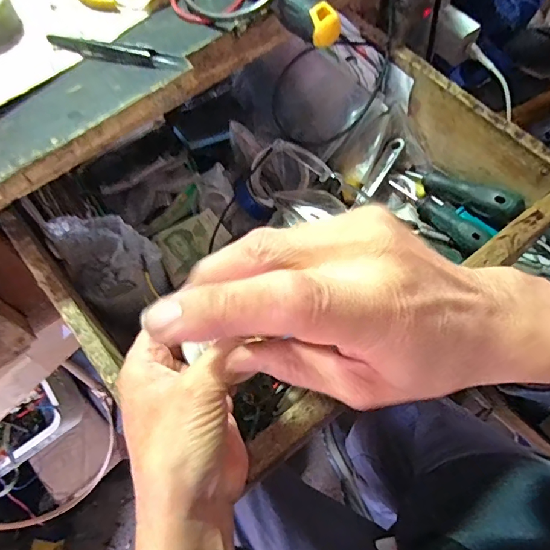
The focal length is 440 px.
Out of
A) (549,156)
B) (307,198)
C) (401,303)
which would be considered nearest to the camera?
(401,303)

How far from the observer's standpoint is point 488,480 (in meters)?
0.453

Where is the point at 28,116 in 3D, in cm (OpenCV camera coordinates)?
(-16.8, -10.7, 29.9)

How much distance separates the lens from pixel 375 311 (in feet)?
0.529

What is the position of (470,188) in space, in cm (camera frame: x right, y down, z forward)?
(18.3, -8.0, 43.4)

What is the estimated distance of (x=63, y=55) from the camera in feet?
1.057

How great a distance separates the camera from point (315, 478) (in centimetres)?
93.7

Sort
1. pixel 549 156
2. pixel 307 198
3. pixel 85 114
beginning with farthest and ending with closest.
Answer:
pixel 307 198
pixel 549 156
pixel 85 114

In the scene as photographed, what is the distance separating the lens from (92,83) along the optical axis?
31.1 cm

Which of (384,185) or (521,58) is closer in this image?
(384,185)

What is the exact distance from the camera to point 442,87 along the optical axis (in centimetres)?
42.1

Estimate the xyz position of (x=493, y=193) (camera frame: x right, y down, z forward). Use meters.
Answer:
(0.197, -0.073, 0.419)

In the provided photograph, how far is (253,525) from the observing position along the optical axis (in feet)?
1.482

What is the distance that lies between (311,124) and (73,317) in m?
0.299

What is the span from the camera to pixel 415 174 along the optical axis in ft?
1.573

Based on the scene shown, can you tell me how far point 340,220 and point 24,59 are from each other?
277 mm

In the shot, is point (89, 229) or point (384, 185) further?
point (384, 185)

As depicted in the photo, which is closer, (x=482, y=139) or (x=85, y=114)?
(x=85, y=114)

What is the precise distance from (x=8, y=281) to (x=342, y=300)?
37.2 cm

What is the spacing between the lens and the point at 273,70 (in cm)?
47.6

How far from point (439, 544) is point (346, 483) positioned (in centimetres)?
45.8

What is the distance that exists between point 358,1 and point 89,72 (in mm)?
287

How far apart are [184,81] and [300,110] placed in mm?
176
